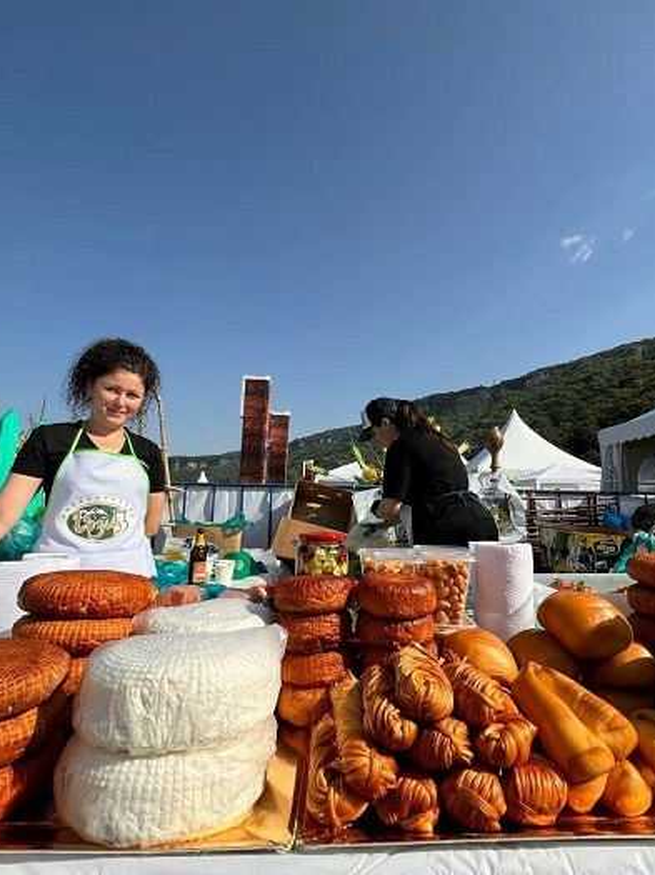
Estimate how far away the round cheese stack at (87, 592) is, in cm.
104.0
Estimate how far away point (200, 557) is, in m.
2.49
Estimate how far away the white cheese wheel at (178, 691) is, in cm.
72.2
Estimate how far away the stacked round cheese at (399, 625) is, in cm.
109.4
